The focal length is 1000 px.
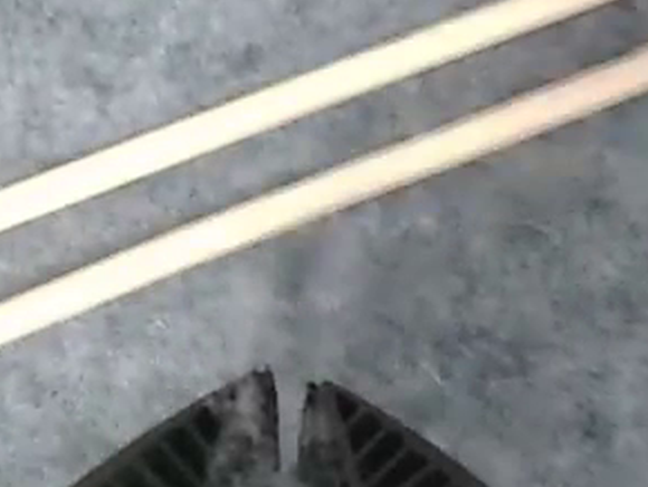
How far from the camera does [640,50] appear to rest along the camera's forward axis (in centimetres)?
15.3

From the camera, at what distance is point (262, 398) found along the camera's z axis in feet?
0.407

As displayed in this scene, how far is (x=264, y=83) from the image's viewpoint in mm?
154

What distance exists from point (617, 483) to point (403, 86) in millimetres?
68

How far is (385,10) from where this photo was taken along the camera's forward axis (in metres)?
0.154

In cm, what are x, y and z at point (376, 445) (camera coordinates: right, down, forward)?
(0.6, 2.3, 11.6)

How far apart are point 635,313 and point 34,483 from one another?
3.69 inches

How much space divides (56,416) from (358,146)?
61mm

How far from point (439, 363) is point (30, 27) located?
0.262ft

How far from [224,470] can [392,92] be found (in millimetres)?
66

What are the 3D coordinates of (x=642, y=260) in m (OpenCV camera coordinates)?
(0.048, 0.003, 0.152)

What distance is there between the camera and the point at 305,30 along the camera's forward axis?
6.06 inches

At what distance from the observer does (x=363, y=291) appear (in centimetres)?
15.2

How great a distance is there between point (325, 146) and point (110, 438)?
0.179 feet

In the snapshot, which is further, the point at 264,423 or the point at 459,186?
the point at 459,186

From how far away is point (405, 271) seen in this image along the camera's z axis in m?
0.152

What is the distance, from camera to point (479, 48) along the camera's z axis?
5.98 inches

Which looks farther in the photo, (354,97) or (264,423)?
(354,97)

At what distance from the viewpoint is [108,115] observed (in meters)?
0.154

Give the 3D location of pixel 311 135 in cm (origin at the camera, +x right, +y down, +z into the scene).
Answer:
(-0.2, -1.7, 15.3)
